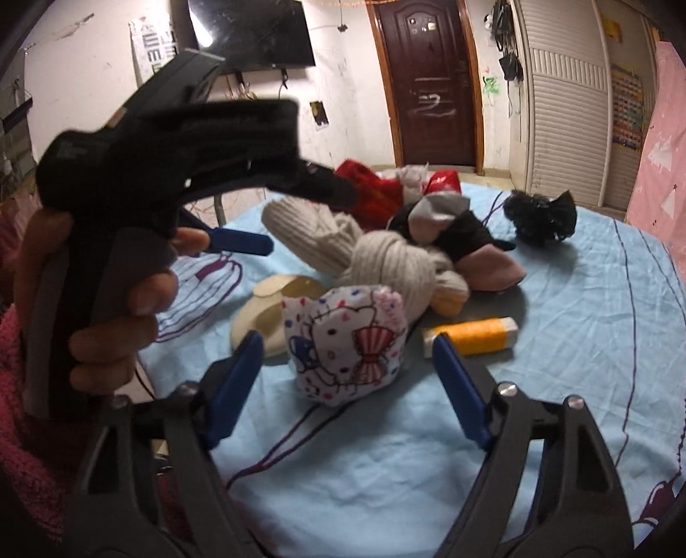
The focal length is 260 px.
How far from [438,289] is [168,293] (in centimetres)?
13.7

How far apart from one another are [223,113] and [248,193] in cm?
120.1

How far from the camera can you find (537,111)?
3.979ft

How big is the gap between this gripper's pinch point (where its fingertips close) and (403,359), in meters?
0.036

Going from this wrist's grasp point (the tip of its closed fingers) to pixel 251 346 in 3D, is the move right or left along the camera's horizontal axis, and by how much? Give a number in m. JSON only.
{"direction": "left", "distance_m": 0.041}

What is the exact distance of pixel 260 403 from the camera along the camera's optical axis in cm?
13.1

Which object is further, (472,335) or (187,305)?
(187,305)

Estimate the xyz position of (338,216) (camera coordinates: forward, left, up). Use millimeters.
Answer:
(184, 6, 39)

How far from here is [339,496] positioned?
3.37 inches

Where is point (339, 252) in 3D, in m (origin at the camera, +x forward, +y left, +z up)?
(0.158, 0.005, 0.011)

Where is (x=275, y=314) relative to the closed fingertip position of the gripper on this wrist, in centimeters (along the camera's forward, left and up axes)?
(3.7, 4.8, 0.8)

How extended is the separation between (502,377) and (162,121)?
0.182 meters

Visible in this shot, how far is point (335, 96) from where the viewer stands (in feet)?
6.037

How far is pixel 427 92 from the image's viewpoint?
1.997m

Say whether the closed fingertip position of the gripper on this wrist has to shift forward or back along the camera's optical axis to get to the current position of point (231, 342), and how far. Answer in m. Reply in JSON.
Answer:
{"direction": "forward", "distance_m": 0.039}

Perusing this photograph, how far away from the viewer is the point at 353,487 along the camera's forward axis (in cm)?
8.9

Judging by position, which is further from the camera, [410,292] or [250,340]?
[410,292]

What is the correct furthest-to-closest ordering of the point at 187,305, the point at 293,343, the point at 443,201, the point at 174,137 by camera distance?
1. the point at 187,305
2. the point at 443,201
3. the point at 293,343
4. the point at 174,137

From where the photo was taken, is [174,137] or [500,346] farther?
[500,346]

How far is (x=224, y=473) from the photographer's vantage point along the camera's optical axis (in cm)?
9.5

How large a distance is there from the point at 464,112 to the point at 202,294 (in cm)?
264.0

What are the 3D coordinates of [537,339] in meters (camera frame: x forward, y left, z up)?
(0.129, -0.118, -0.043)

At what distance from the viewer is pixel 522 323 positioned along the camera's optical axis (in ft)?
0.463

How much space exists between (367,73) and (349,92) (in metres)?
0.284

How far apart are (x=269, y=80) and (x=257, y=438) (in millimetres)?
1587

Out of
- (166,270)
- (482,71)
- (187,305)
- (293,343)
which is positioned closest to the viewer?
(166,270)

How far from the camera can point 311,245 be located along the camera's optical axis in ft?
0.565
